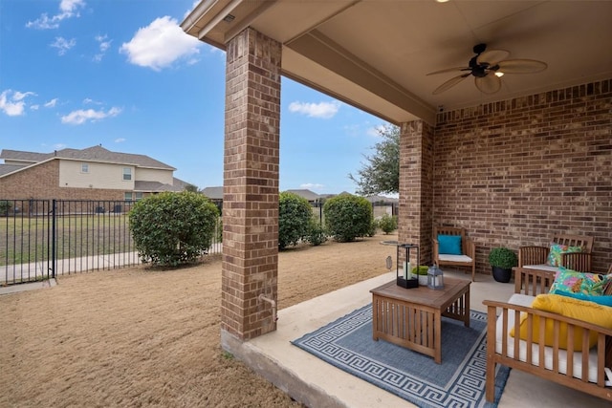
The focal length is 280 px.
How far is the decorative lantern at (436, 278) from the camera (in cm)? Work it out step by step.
Endpoints: (434, 264), (435, 289)
Actual span ≈ 25.0 cm
Apparent span = √((435 − 434)² + (289 − 264)²) = 25 px
Distance from the camera = focal length × actual span ÷ apparent span = 280 × 25.0 ÷ 25 = 280.0 cm
